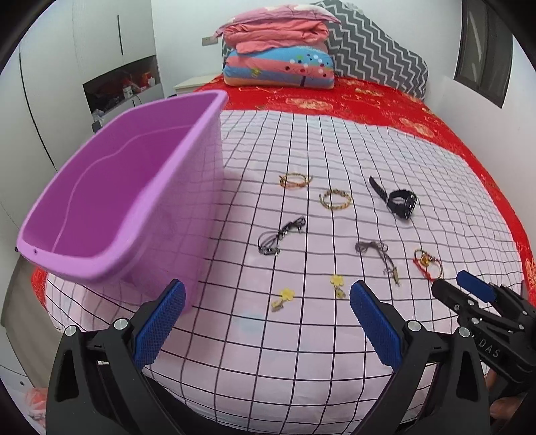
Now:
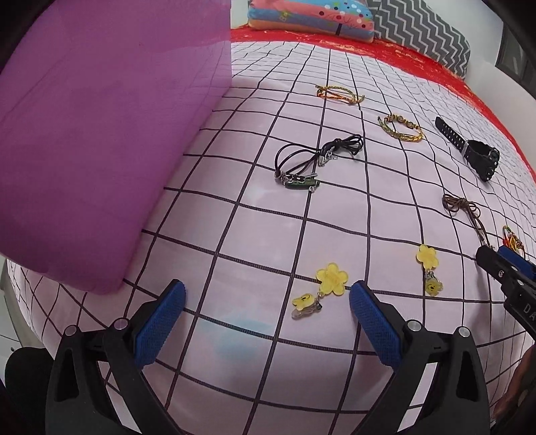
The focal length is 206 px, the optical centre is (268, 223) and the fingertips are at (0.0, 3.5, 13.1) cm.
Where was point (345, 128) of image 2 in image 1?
[296, 210]
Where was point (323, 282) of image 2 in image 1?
[283, 296]
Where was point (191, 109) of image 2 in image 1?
[207, 206]
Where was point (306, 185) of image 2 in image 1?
[273, 252]
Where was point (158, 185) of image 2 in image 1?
[201, 257]
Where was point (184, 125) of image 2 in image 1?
[205, 219]
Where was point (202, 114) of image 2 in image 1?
[213, 210]
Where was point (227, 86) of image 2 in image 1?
[222, 178]
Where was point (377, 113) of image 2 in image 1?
[320, 190]
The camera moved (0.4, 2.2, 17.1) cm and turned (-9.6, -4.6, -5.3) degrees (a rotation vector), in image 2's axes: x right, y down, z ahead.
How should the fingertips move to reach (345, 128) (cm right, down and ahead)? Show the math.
Match in image 1: (296, 210)
Lens distortion: too large to triangulate
Depth ~ 19.1 cm
Right of the camera ~ 8.2 cm
Down from the camera ~ -10.2 cm
Offset = (right, down, depth) - fingertips = (8.2, -10.2, 19.1) - (0.0, 3.5, 13.1) = (8.2, -13.7, 6.0) cm
Between the fingers? no
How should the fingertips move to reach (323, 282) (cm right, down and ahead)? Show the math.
Match in image 1: (283, 296)
Lens distortion: too large to triangulate
Depth ~ 11.5 cm
Right of the camera ~ 3.3 cm
Down from the camera ~ 3.5 cm
Offset = (right, down, depth) - fingertips = (3.3, 3.5, 11.5) - (0.0, 3.5, 13.1) = (3.3, 0.0, -1.6) cm
Between the fingers? maybe
